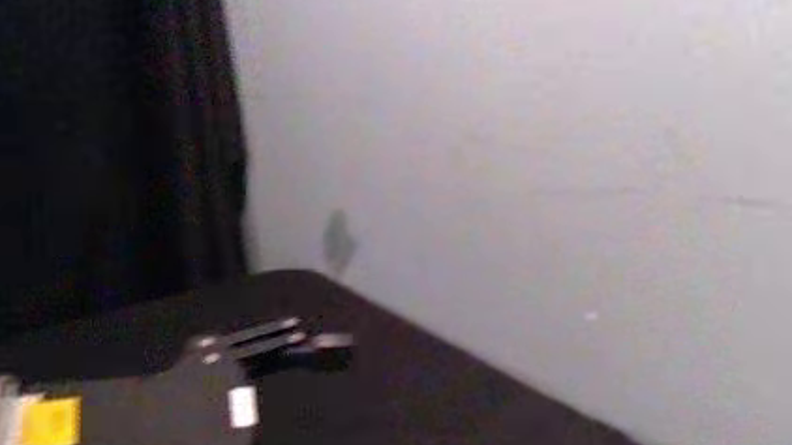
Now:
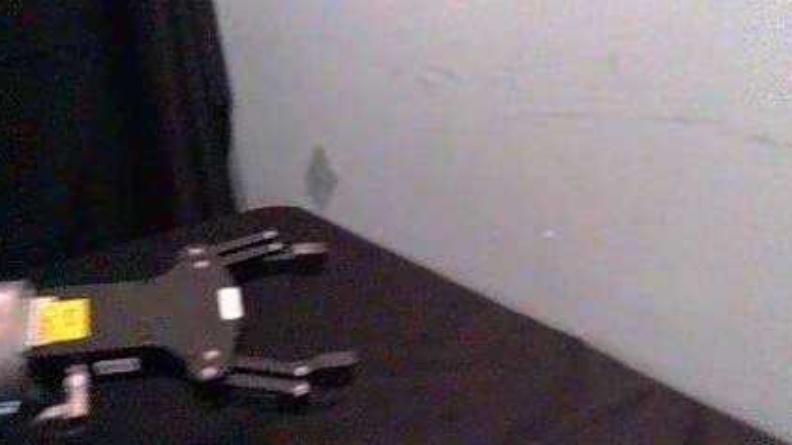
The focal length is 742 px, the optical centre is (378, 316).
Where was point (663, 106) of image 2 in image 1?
[730, 185]
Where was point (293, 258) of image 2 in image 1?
[315, 351]
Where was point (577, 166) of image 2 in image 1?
[627, 245]
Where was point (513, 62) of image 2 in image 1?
[556, 131]
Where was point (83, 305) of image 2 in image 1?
[72, 406]
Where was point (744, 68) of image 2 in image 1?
out of view
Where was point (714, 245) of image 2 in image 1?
[787, 340]
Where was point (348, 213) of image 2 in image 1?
[370, 280]
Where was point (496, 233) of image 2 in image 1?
[531, 311]
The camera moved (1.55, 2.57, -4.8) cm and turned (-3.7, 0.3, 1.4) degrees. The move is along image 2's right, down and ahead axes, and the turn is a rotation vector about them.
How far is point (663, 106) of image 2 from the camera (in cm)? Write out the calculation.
Match in image 1: (730, 185)
Lens distortion: small
Corrected for the turn = (730, 185) rotated by (3.7, -0.3, -1.4) degrees = (726, 127)
Disparity in x = 726 - 663 = 63 px
Pixels from centre = 726 - 378 = 348 px
Depth = (focal length * move right - pixels from centre * move ahead) / disparity = (742 * 1.55 - 348 * (-4.8)) / 63 = (1150.1 - (-1670.4)) / 63 = 2820.5 / 63 = 44.8 cm
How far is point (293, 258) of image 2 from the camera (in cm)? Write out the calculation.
Match in image 1: (315, 351)
Lens distortion: small
Corrected for the turn = (315, 351) rotated by (3.7, -0.3, -1.4) degrees = (311, 305)
Disparity in y = 305 - 258 = 47 px
Pixels from centre = 305 - 316 = -11 px
Depth = (focal length * move down - pixels from centre * move ahead) / disparity = (742 * 2.57 - (-11) * (-4.8)) / 47 = (1906.94 - 52.8) / 47 = 1854.14 / 47 = 39.4 cm
